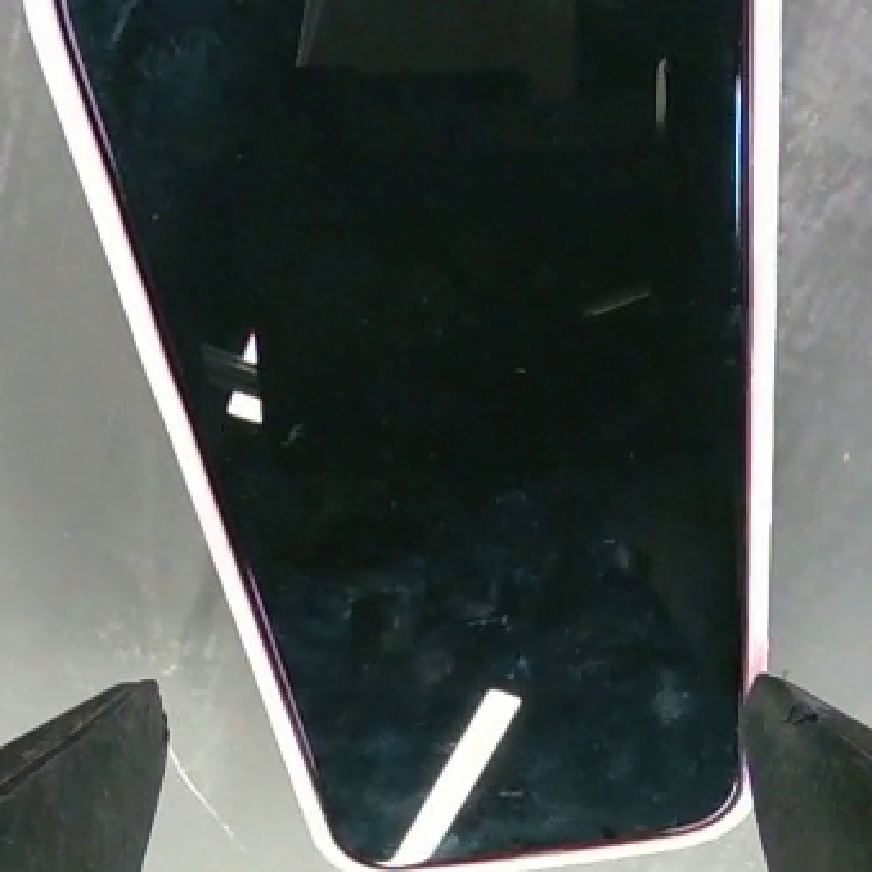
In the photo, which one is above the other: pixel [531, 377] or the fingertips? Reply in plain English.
Pixel [531, 377] appears above the fingertips in the photo.
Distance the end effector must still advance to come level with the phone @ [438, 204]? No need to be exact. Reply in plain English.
Roughly 0.03 m.
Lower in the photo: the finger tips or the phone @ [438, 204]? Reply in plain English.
In the photo, the finger tips appear lower than the phone @ [438, 204].
